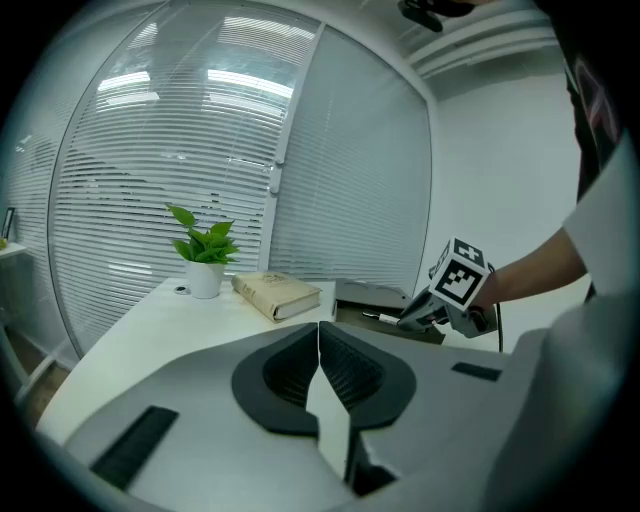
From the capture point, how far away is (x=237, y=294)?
379 millimetres

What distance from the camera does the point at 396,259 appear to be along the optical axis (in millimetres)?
858

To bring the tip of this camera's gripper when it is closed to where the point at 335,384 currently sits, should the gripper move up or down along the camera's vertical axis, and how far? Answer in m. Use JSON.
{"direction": "down", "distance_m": 0.039}

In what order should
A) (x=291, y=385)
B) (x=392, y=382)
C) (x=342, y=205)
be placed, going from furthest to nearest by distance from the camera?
(x=342, y=205), (x=291, y=385), (x=392, y=382)

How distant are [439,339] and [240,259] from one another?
1.908 feet

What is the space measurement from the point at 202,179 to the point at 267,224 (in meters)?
0.258

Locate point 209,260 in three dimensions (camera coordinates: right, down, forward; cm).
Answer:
(-25.5, 1.4, 30.4)

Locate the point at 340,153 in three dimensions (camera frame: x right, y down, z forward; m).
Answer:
(0.089, -0.435, 0.576)

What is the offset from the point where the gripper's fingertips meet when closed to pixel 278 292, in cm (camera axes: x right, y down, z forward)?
(-10.5, 3.6, 23.2)

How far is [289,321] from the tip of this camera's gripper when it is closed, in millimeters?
227

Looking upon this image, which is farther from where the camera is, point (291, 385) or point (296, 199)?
point (296, 199)

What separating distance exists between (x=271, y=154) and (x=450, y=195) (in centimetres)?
120.5

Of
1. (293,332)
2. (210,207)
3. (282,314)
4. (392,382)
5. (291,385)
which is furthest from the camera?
(210,207)

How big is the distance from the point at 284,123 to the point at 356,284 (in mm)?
628

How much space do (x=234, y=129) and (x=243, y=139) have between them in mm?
50

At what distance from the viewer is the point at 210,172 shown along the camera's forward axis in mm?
378

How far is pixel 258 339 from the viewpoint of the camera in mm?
79

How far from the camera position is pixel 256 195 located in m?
0.460

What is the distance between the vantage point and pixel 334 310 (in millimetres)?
335

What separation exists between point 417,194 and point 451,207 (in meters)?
0.308

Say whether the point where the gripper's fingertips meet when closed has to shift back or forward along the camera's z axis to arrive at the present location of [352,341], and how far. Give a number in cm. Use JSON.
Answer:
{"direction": "back", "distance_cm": 3.1}

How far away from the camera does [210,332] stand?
0.698ft

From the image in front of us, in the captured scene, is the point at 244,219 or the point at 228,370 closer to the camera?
the point at 228,370

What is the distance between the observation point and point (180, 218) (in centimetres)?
25.1

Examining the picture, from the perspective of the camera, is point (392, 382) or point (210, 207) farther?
point (210, 207)

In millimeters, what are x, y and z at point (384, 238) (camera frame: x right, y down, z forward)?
(349, -86, 775)

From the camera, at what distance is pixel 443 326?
0.331 metres
